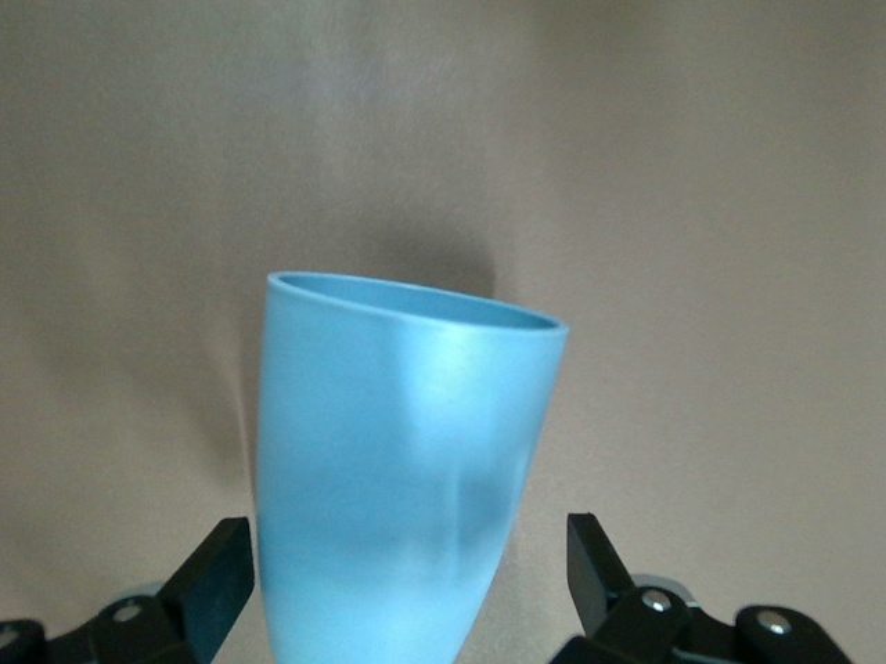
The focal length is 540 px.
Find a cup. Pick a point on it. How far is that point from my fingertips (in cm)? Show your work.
Where the fingertips would meet: at (411, 529), depth ≈ 16.4 cm
Cup: at (404, 393), depth ≈ 11.1 cm
Ahead = object depth − fingertip depth = 11.1 − 16.4 = -5.3 cm
Right of the fingertips ≈ 0.2 cm
Down from the fingertips ≈ -4.7 cm
Distance = √(ahead² + right² + down²) = √((-5.3)² + 0.2² + (-4.7)²) = 7.1 cm
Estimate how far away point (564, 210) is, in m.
0.192
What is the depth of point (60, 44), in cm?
16.2
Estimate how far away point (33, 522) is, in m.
0.171
